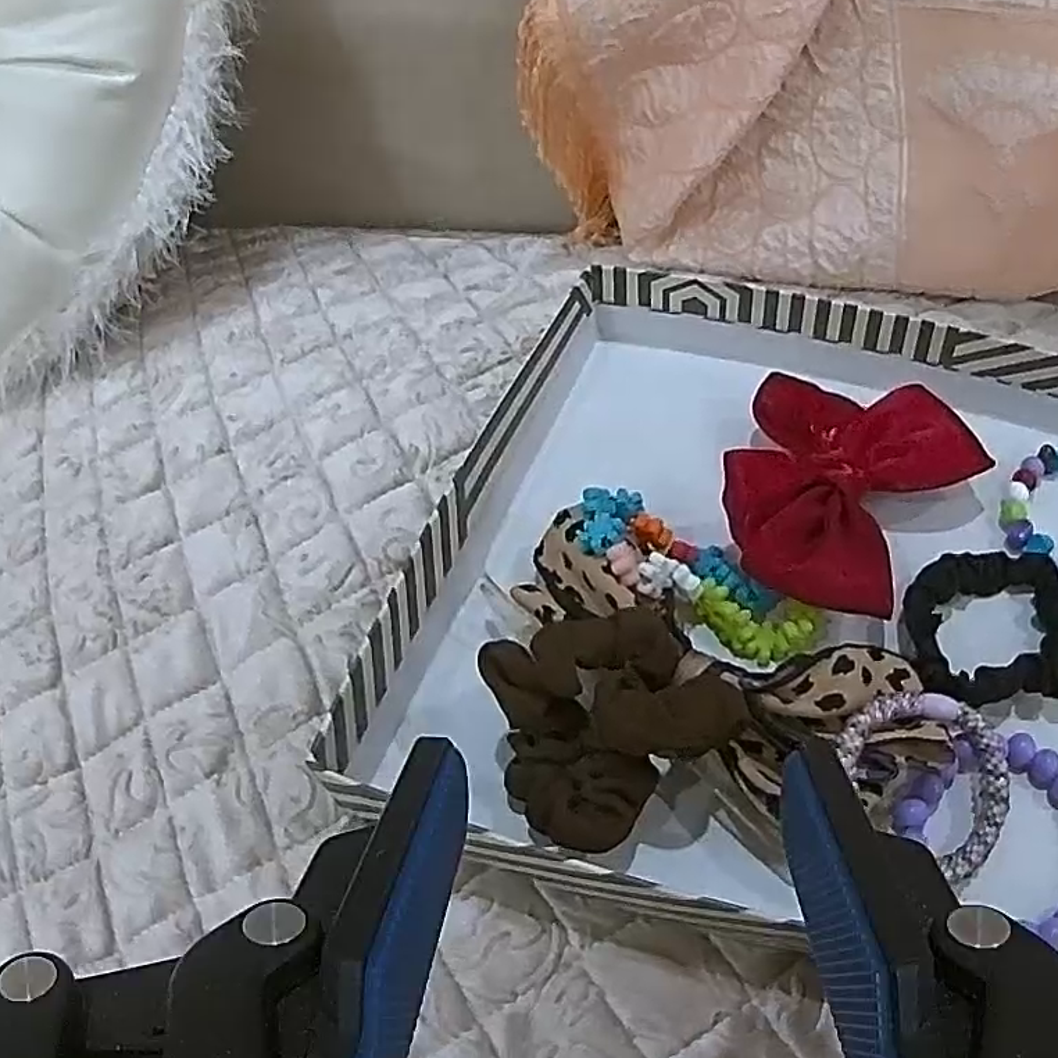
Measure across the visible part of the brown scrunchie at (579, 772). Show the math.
Physical span ≈ 5.9 cm
Edges: (507, 787), (674, 630)
Span in the image = √((674 - 507)² + (787 - 630)²) = 229 px
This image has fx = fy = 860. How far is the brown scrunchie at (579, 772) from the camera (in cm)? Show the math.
Distance = focal length × physical span / span in the image = 860 × 5.9 / 229 = 22.2 cm
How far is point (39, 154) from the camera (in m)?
0.290
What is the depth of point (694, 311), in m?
0.329
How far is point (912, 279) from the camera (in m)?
0.365
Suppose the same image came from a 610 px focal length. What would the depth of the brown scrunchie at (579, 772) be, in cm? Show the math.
Distance = focal length × physical span / span in the image = 610 × 5.9 / 229 = 15.7 cm
